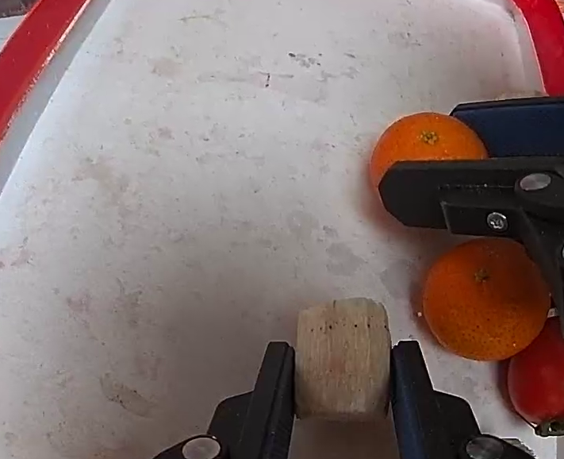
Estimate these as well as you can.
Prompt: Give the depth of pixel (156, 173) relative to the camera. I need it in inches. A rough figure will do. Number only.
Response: 6

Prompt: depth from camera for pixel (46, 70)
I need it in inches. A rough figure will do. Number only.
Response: 6

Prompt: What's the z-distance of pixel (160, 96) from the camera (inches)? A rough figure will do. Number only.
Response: 6

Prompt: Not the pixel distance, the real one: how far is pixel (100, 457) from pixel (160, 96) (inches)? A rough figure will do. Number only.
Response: 5

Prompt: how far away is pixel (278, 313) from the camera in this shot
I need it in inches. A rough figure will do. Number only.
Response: 5

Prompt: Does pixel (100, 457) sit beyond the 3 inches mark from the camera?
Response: Yes.

